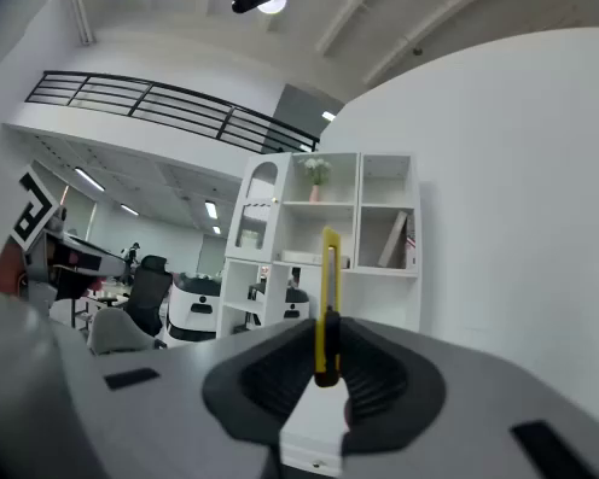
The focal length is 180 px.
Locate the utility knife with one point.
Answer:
(326, 308)

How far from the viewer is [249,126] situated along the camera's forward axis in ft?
8.76

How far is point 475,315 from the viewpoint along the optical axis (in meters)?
0.53

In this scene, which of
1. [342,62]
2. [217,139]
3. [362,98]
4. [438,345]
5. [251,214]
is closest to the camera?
[438,345]

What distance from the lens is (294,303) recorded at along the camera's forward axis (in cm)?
169.8

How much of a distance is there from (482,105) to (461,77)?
362 millimetres

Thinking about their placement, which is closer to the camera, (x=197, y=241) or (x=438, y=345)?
(x=438, y=345)

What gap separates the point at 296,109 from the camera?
3673mm

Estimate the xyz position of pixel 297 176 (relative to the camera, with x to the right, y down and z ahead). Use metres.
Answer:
(-0.018, -0.391, 1.100)

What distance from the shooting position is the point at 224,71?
2.54 metres

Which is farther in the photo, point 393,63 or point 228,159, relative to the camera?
point 393,63

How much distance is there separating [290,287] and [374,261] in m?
1.03

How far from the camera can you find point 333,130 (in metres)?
2.47

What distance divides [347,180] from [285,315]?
1.29 meters

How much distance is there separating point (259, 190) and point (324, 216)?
1.342 feet

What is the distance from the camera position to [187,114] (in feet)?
7.48

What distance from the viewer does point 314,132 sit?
160.53 inches

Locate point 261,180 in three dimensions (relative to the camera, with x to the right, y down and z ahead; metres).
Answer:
(-0.229, -0.344, 1.042)
